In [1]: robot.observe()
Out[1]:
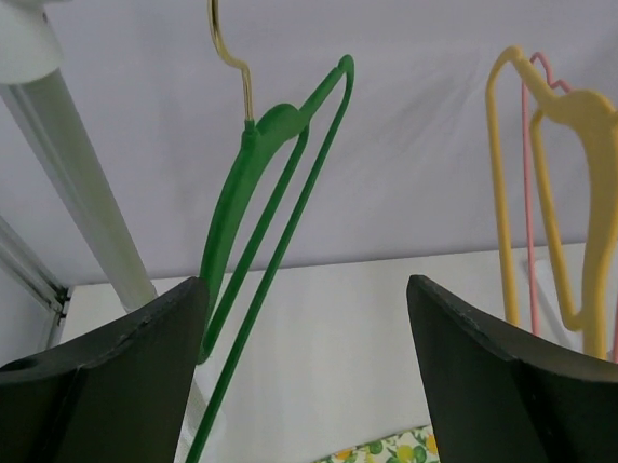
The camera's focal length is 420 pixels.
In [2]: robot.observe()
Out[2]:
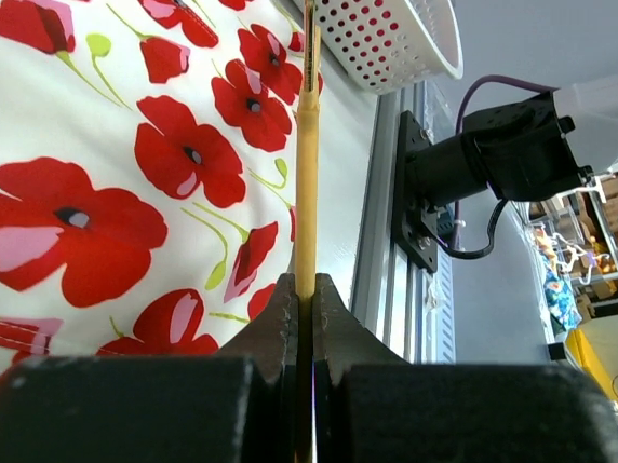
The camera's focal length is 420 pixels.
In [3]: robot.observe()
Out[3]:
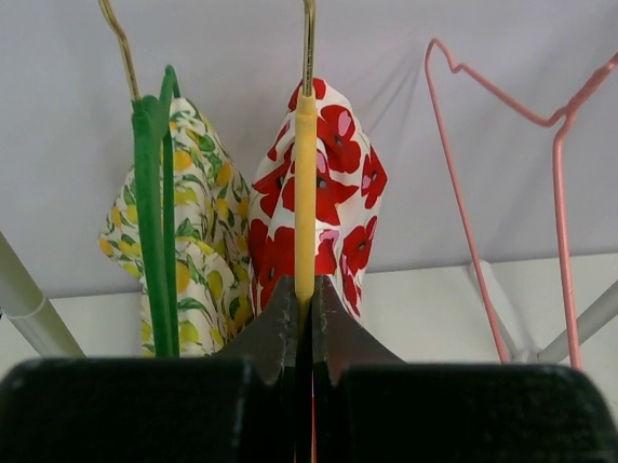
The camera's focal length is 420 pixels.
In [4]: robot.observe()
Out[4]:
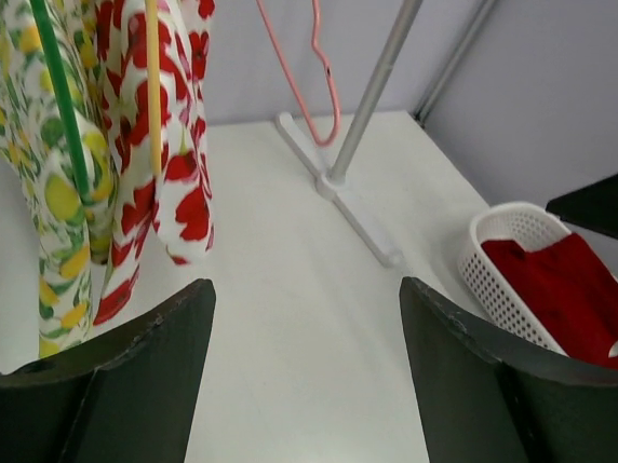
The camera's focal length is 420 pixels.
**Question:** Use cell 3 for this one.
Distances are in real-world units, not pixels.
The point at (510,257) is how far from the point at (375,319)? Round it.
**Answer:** 0.27m.

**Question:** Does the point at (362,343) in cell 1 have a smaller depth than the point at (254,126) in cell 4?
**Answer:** Yes.

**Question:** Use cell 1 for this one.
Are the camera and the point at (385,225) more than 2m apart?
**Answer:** No.

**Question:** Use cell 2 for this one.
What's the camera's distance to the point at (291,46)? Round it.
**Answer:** 0.32m.

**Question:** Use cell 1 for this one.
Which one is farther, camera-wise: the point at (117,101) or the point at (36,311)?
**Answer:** The point at (36,311).

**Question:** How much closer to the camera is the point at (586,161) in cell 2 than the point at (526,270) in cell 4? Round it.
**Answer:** 0.34m.

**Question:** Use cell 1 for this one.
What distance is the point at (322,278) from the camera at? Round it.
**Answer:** 0.69m.

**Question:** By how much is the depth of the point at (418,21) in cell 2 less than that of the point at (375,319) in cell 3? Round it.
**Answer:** 0.31m.

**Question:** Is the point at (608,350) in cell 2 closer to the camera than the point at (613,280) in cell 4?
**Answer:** No.

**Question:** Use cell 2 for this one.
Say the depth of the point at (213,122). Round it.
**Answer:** 0.23m.

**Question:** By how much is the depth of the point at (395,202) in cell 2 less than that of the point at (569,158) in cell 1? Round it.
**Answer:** 0.18m.

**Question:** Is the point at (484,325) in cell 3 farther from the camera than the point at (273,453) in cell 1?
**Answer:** Yes.

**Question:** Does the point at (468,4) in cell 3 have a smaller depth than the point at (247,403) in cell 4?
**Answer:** Yes.

